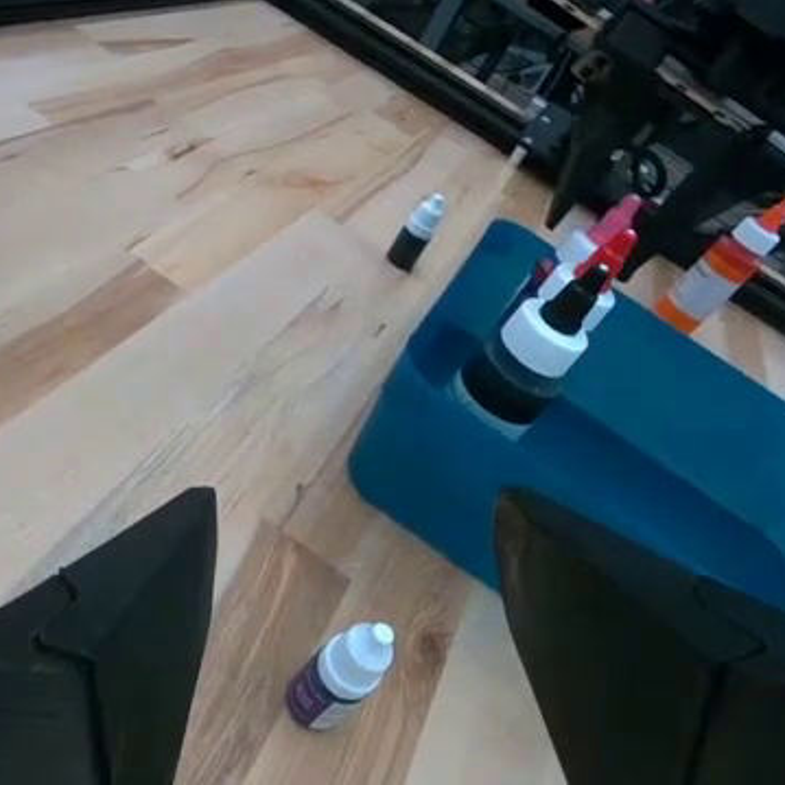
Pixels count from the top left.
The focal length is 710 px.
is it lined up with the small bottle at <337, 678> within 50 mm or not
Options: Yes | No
No

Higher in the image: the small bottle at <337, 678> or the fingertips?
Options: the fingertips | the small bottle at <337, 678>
the fingertips

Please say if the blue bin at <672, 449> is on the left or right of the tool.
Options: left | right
right

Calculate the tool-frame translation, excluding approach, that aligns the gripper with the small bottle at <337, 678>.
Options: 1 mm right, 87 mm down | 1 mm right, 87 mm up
1 mm right, 87 mm down

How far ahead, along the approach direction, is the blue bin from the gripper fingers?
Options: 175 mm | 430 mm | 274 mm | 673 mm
274 mm

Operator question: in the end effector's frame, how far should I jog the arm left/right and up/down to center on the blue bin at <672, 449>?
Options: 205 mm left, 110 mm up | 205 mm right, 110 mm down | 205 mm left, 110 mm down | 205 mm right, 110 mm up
205 mm right, 110 mm down

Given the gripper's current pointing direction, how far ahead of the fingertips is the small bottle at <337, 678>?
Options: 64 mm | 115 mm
64 mm

